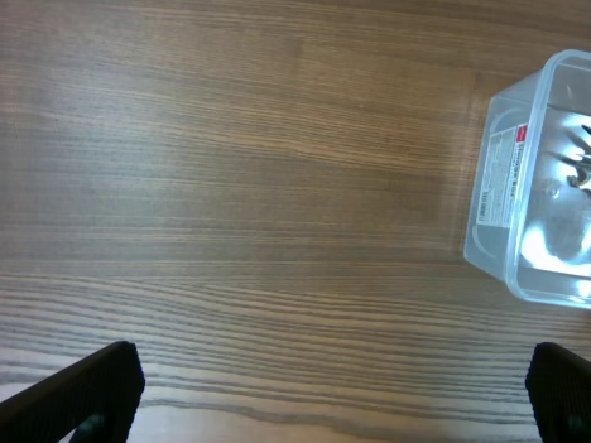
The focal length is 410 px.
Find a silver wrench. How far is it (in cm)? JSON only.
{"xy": [585, 183], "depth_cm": 40.9}
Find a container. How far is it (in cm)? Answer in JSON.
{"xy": [568, 255], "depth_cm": 41.3}
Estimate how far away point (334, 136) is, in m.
0.366
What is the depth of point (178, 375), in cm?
36.1
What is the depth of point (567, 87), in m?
0.363
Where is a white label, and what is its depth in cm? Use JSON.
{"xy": [507, 140], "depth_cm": 34.0}
